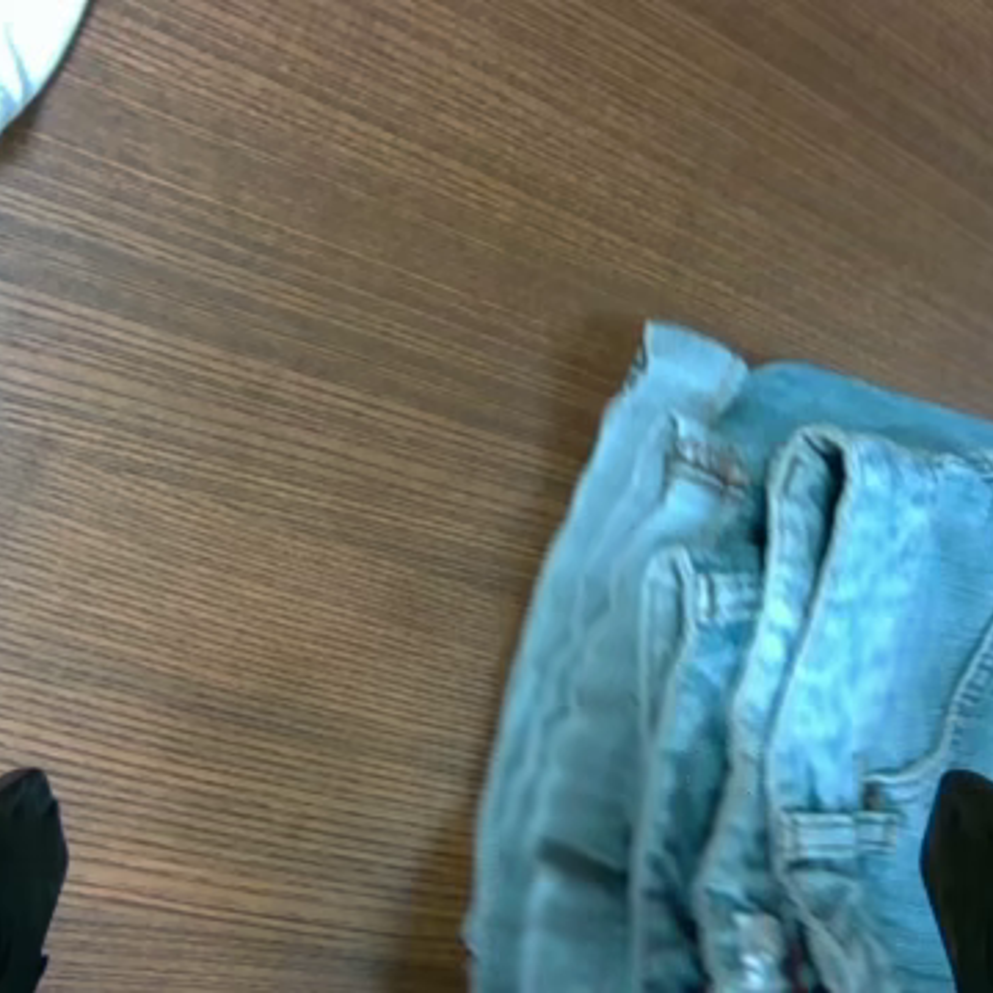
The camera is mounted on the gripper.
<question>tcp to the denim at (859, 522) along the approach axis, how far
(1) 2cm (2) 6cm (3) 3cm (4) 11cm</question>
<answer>4</answer>
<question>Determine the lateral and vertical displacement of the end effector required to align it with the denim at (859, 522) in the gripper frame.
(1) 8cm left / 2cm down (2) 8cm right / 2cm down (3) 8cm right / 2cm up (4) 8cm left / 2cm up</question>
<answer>2</answer>
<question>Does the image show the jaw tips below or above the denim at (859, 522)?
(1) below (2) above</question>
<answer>1</answer>
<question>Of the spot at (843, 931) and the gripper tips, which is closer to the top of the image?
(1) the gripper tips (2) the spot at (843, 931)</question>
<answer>1</answer>
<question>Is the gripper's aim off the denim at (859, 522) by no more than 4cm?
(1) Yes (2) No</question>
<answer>2</answer>
